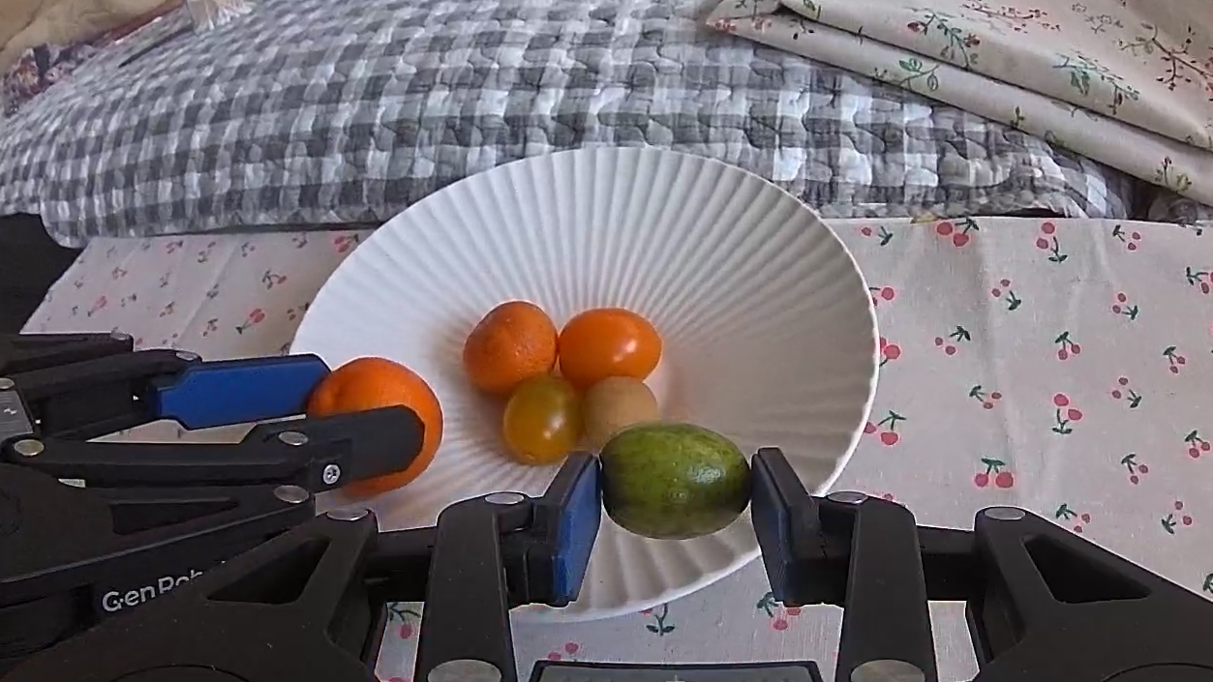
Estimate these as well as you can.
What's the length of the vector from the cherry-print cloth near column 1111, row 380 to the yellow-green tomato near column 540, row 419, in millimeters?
Around 219mm.

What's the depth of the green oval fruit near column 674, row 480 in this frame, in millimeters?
I'd estimate 133mm.

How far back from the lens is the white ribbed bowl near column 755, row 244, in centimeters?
The depth is 28.8cm.

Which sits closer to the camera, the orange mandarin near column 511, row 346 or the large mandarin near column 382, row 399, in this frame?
Looks like the large mandarin.

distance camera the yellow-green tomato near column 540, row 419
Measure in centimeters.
I'd estimate 23.9cm.

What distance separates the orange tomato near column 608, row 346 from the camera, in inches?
Looks like 10.1in.

